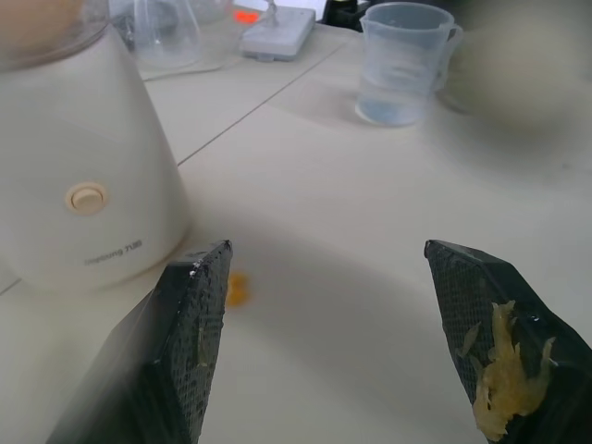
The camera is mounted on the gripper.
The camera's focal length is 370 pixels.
Along the camera's viewing axis, the spot at [71, 247] is 23.3 centimeters out.
From the viewpoint of this photo, the spot at [486, 360] is 7.0 centimeters away.
The depth of the spot at [46, 294] is 25.9 centimeters.
Depth-wise, the spot at [307, 44] exceeds the spot at [386, 109] by 18.3 centimeters.
Of the spot at [53, 220] and the spot at [201, 331], nearest the camera position is the spot at [201, 331].
The vector from the spot at [386, 109] to the spot at [46, 294] has a length of 37.8 centimeters.
